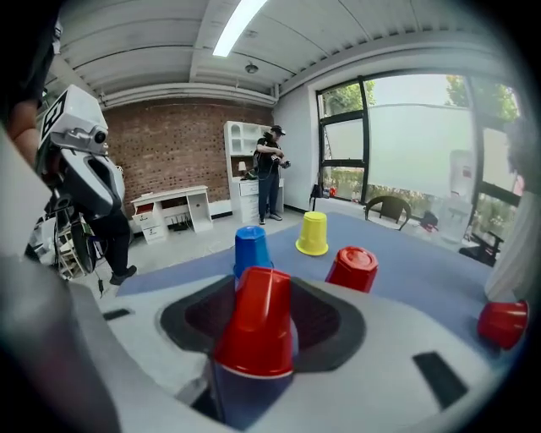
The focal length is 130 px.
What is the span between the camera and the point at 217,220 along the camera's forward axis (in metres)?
2.575

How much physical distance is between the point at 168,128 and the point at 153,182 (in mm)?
1013

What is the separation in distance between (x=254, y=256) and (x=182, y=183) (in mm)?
2572

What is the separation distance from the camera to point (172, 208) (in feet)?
6.856

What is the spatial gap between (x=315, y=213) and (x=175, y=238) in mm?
2256

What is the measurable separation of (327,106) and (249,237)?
3069 mm

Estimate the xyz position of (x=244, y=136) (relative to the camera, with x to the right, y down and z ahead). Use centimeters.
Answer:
(-35.8, -156.3, 227.0)

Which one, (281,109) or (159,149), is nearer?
(159,149)

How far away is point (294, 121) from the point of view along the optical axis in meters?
2.262

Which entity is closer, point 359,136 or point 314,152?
point 359,136

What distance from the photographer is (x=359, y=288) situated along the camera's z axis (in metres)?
0.108

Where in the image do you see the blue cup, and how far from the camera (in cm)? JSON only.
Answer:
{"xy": [251, 248], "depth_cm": 18.2}

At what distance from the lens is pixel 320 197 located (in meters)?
2.366

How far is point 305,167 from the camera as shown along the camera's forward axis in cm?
237.3

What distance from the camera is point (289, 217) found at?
2525 millimetres

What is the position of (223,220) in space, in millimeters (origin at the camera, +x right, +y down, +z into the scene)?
(-809, 92, 2562)

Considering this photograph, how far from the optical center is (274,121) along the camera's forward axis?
106.37 inches

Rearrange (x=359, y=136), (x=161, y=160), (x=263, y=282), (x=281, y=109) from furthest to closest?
1. (x=281, y=109)
2. (x=161, y=160)
3. (x=359, y=136)
4. (x=263, y=282)

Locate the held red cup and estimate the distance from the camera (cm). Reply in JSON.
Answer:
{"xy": [259, 321], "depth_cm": 8.1}
